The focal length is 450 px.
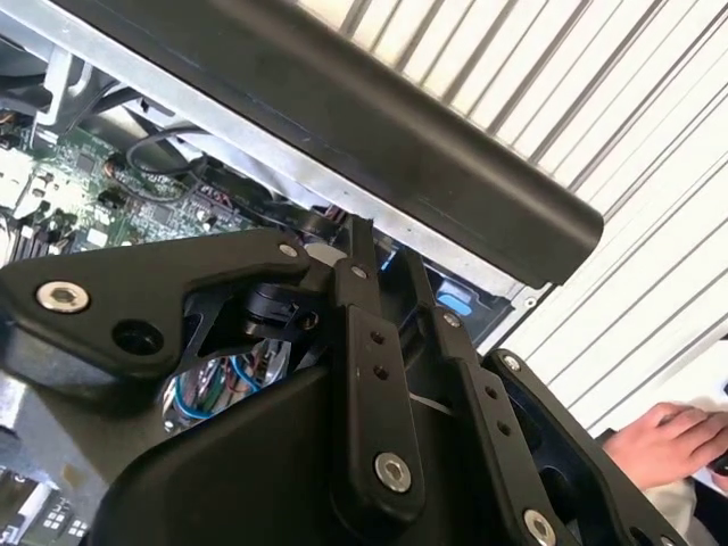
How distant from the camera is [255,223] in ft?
1.110

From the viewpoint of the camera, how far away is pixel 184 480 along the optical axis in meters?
0.060

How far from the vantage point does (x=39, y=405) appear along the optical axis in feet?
0.213

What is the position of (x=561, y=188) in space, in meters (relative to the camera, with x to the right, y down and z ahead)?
(0.077, -0.032, 0.174)

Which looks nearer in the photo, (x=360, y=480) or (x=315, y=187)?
(x=360, y=480)

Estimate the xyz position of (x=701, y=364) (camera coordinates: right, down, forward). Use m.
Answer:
(0.424, 0.117, 0.558)

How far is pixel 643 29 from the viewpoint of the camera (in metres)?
0.274

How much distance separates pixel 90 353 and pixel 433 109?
5.29 inches

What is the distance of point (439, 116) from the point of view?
0.524 feet

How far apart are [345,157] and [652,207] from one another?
0.284 metres

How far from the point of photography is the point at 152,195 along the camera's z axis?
327mm

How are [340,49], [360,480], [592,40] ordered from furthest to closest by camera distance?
[592,40]
[340,49]
[360,480]

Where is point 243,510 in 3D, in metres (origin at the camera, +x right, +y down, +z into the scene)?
(-0.016, 0.032, 0.060)

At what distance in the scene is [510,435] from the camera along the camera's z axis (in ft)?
0.286

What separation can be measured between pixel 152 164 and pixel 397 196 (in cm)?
23.1

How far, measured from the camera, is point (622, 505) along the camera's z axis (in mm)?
85

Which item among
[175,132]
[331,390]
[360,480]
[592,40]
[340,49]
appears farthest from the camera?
[592,40]

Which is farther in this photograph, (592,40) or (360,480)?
(592,40)

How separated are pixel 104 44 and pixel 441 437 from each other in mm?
156

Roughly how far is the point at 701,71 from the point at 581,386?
27.7 centimetres

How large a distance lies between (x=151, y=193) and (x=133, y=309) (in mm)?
285

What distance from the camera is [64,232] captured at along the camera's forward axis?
0.342 meters

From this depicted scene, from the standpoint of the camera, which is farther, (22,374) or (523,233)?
(523,233)
